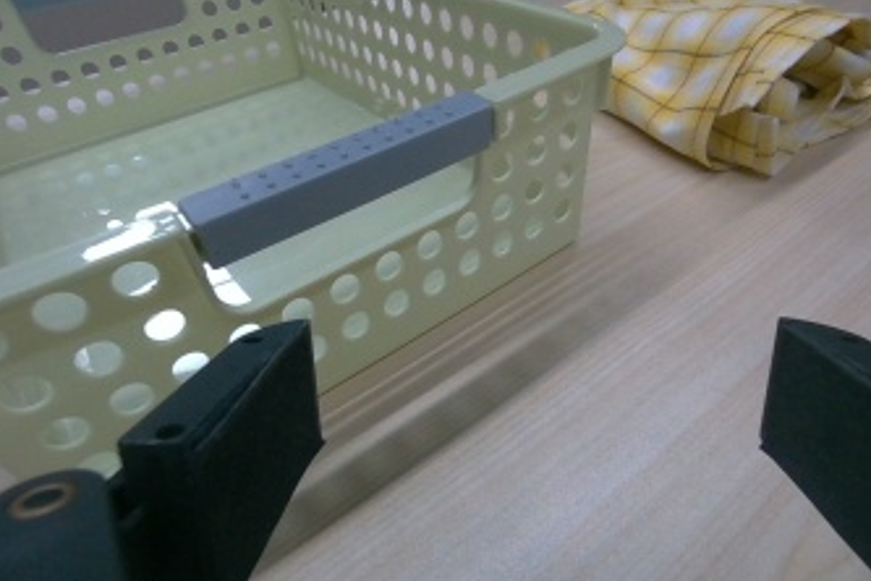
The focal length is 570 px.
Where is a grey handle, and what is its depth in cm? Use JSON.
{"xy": [283, 197], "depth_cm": 12.1}
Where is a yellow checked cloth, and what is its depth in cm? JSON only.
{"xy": [754, 74], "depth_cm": 24.2}
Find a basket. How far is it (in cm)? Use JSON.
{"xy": [181, 168], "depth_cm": 30.3}
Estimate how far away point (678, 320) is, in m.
0.20
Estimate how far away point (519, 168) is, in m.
0.18
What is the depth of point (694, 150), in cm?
26.7
